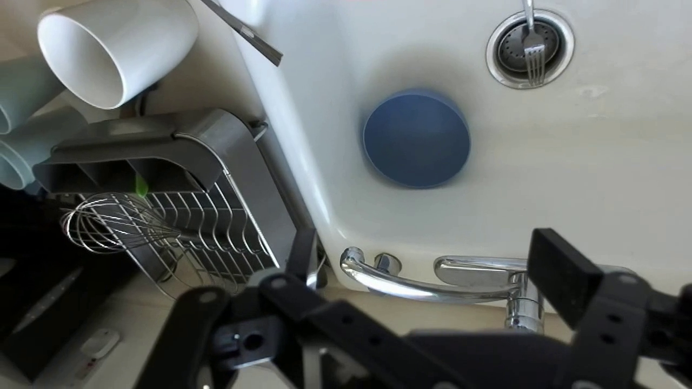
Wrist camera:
depth of the fork at (534, 51) - 22.0 inches.
pixel (437, 242) camera depth - 24.0 inches.
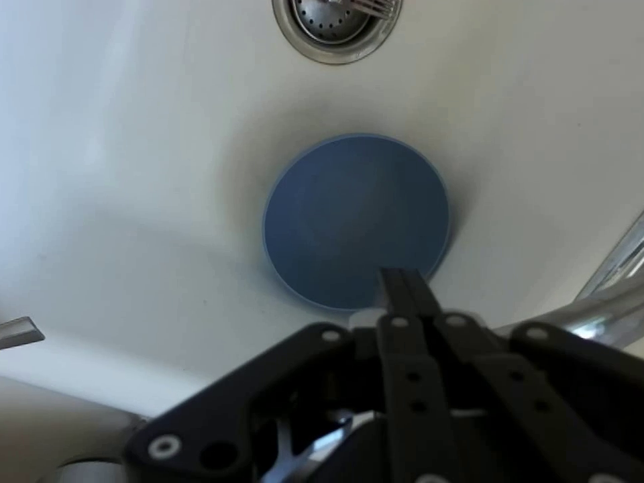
depth of pixel (552, 308) - 14.3 inches.
the blue bowl at (357, 217) camera depth - 19.4 inches.
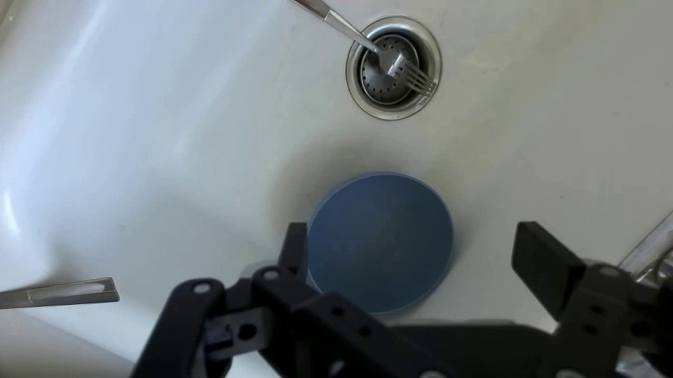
depth of the fork at (410, 73) - 17.8 inches.
the blue bowl at (381, 241) camera depth - 18.9 inches.
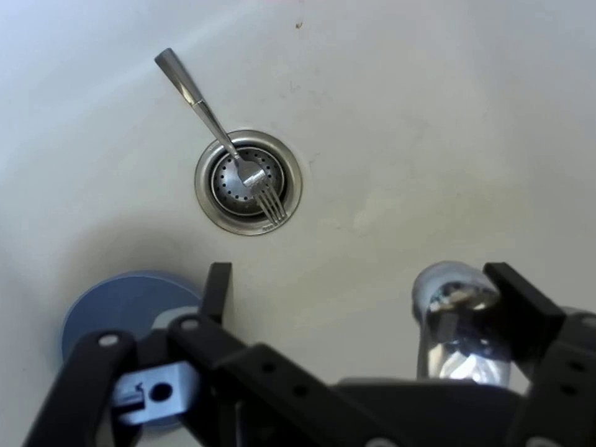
depth of the drain at (202, 180) - 18.9 inches.
pixel (284, 289) camera depth - 20.1 inches.
